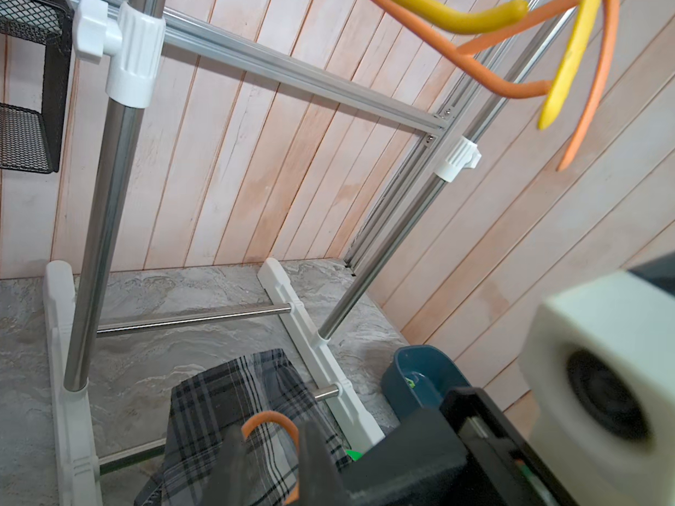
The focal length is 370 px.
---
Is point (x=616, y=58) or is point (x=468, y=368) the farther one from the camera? Point (x=468, y=368)
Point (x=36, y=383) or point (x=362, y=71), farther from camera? Point (x=362, y=71)
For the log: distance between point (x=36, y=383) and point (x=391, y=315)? 28.9 inches
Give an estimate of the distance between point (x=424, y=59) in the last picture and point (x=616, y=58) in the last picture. 11.2 inches
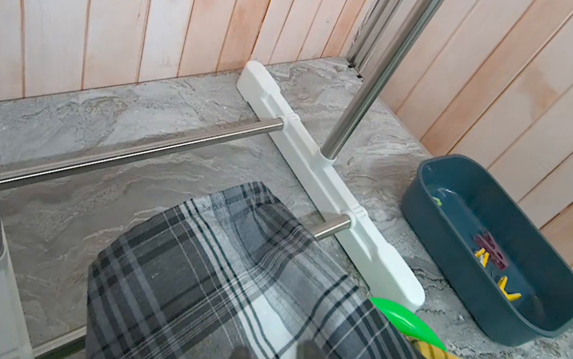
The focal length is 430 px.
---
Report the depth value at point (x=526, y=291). 24.8 inches
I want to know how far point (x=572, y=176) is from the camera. 26.4 inches
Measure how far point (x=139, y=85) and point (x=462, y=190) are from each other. 20.2 inches
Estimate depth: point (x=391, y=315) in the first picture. 37.1 inches
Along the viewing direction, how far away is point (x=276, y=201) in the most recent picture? 11.4 inches
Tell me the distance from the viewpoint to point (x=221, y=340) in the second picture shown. 8.4 inches
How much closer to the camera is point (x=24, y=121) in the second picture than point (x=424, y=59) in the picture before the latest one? 8.8 inches
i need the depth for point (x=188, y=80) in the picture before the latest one 17.9 inches
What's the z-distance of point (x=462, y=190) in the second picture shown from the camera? 27.3 inches
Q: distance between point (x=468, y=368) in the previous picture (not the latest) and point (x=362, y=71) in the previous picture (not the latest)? 23.6 inches
